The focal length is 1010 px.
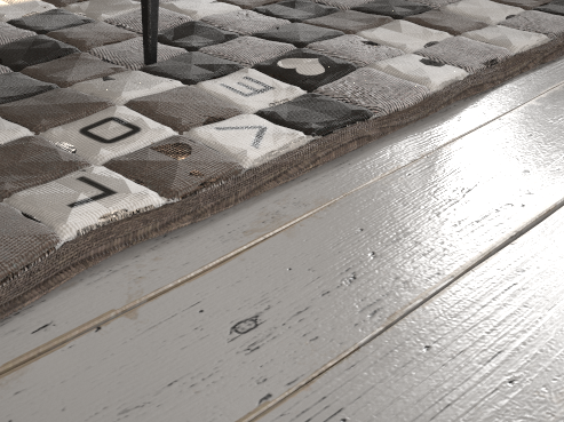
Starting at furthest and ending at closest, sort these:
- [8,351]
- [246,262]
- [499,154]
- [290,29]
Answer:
[290,29], [499,154], [246,262], [8,351]

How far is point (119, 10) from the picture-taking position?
1.48m

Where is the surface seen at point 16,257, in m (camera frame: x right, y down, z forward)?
(-0.21, 0.04, 0.82)

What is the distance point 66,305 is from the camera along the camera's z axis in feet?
2.66

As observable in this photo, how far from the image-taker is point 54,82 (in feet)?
3.92

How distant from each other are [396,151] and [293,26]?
0.40 m

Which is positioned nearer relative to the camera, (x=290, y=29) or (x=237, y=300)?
(x=237, y=300)

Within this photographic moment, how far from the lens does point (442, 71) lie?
1.27 m

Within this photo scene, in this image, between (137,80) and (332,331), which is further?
(137,80)

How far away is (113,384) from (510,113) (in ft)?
2.18

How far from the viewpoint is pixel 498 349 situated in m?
0.79

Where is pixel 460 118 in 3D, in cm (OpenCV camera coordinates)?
(21, -11, 120)

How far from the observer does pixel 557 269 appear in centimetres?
89

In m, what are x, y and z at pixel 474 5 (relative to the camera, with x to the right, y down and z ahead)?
(0.30, -0.32, 1.58)

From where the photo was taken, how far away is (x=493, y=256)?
909 millimetres

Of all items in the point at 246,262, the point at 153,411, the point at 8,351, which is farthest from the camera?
the point at 246,262

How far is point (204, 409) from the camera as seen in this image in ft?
2.33

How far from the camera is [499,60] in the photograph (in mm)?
1351

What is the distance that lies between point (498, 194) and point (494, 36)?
0.49 m

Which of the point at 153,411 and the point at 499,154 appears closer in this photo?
the point at 153,411

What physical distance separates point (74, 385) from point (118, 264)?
163mm

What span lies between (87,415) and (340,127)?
0.50m

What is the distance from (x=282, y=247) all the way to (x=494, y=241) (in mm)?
191
